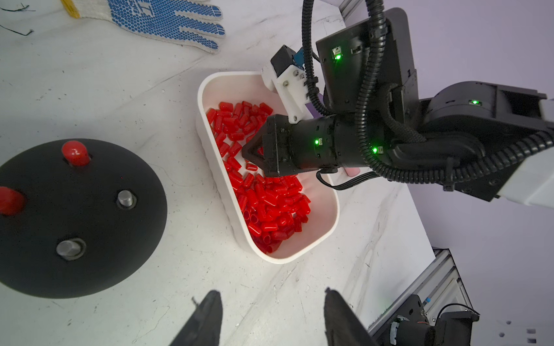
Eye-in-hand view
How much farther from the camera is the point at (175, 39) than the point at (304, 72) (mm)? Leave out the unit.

85

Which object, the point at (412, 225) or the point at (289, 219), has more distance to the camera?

point at (412, 225)

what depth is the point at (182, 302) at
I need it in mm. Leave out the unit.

252

